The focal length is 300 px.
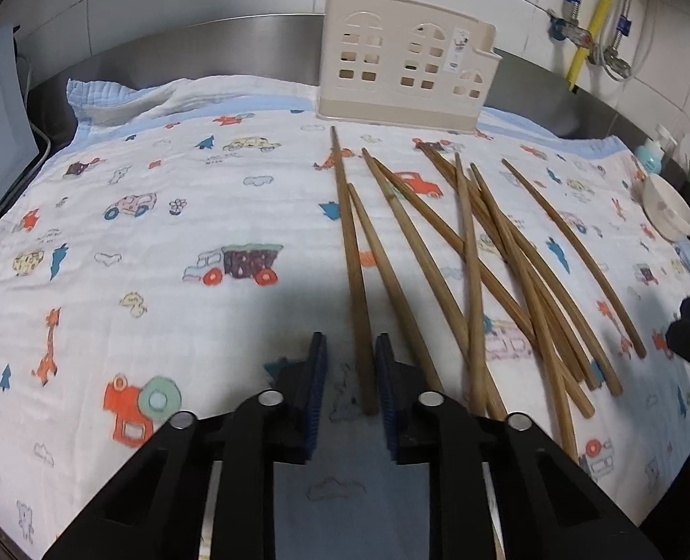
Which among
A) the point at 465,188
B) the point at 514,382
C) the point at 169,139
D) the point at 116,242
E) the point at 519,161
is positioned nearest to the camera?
the point at 514,382

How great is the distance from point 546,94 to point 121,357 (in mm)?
617

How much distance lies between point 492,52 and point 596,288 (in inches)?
10.91

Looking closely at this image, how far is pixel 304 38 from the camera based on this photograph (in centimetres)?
26.2

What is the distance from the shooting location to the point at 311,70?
29.8 cm

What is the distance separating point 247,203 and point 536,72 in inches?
19.07

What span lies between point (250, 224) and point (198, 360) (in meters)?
0.088

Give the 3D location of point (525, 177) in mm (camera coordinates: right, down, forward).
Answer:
(188, -105, 253)

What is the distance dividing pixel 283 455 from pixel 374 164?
0.674 feet

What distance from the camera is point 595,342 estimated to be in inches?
5.24

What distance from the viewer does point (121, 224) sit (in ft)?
0.528

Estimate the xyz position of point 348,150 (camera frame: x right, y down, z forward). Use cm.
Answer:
(0.3, -11.0, 23.5)

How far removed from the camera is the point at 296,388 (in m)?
0.089

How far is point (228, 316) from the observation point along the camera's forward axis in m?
0.133

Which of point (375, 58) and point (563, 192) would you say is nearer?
point (375, 58)

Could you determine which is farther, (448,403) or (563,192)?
(563,192)

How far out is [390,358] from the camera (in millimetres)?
102

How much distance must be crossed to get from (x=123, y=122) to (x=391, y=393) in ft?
1.386

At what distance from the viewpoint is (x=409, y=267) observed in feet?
0.531

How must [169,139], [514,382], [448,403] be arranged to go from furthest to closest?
[169,139] > [514,382] > [448,403]

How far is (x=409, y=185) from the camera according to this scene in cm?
21.1

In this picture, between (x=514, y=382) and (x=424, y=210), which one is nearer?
(x=514, y=382)

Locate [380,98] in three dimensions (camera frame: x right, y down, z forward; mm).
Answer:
(35, -184, 257)
